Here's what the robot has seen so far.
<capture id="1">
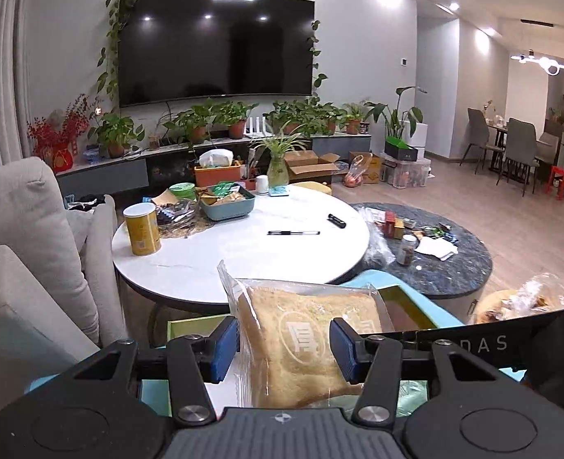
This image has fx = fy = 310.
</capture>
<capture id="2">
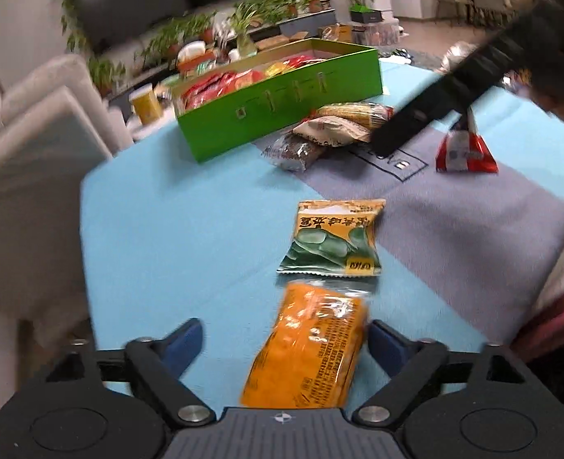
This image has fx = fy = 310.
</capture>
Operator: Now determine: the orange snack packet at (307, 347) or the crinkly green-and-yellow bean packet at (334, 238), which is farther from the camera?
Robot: The crinkly green-and-yellow bean packet.
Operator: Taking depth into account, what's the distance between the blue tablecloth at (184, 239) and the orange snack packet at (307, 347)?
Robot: About 0.17 m.
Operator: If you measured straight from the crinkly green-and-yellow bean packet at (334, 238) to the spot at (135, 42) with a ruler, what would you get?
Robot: About 2.59 m.
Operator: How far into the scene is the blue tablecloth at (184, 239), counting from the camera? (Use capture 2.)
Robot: About 0.27 m.
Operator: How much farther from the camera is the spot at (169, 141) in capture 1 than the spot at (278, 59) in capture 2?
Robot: 1.62 m.
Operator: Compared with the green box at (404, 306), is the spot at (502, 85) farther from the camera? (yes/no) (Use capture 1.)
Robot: Yes.
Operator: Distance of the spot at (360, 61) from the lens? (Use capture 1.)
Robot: About 2.64 m.
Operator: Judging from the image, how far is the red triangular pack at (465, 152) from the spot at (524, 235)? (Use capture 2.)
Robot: About 0.09 m.
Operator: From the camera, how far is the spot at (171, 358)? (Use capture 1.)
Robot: About 0.08 m.
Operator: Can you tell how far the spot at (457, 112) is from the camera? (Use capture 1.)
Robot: About 3.52 m.
